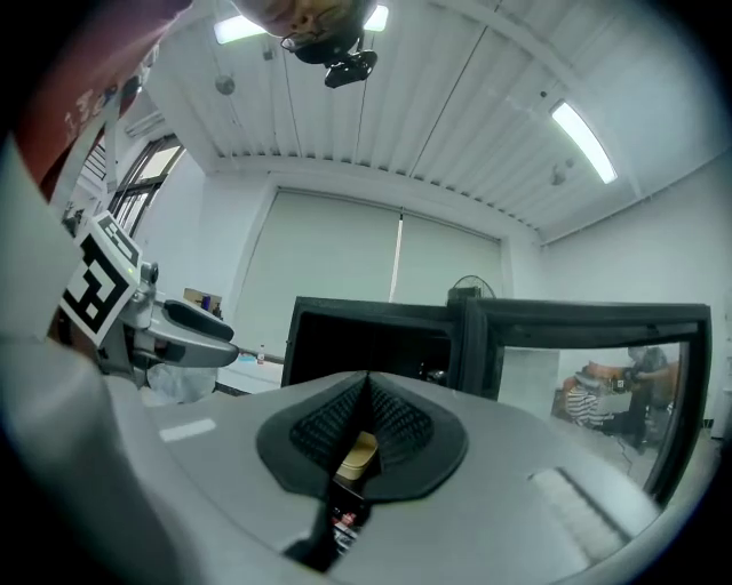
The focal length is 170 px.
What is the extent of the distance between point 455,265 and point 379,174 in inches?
61.88

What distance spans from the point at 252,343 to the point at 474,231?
10.939 feet

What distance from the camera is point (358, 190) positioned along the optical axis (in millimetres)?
2077

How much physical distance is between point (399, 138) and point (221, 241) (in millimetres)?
2353

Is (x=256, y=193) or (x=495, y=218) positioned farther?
(x=495, y=218)

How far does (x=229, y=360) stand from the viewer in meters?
0.15

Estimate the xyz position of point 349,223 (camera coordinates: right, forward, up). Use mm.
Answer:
(-263, 2116, 823)

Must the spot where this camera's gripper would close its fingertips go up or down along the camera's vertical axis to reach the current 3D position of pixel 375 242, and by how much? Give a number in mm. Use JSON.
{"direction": "up", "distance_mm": 615}

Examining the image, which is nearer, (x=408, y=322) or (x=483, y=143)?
(x=408, y=322)

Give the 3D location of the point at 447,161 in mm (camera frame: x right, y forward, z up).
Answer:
(906, 1649, 1473)

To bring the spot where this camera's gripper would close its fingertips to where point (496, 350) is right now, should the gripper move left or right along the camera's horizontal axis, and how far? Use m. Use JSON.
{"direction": "right", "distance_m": 0.119}

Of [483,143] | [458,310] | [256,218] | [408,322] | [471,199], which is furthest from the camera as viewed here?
[471,199]

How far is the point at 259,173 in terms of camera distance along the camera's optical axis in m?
1.91

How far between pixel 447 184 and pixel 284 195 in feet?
7.33

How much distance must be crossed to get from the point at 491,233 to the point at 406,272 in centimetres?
161.3

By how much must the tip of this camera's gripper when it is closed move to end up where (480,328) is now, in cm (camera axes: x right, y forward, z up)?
(10.2, 2.5, 1.8)

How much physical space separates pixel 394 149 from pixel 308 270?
1.72m

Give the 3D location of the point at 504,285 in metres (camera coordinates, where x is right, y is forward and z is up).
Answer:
(2.030, 2.212, 0.039)

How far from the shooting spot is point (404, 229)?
220.3 centimetres

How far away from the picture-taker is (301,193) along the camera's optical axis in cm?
211.9

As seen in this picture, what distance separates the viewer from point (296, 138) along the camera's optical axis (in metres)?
1.57

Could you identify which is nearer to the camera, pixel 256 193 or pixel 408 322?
pixel 408 322

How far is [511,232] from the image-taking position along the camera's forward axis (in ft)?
7.21

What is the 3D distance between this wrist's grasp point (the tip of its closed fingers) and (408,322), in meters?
0.14

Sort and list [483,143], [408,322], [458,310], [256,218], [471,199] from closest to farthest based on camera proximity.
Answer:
[458,310] → [408,322] → [483,143] → [256,218] → [471,199]

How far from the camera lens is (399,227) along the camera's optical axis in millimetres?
2200

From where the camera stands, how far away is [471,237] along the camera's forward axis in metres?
2.34
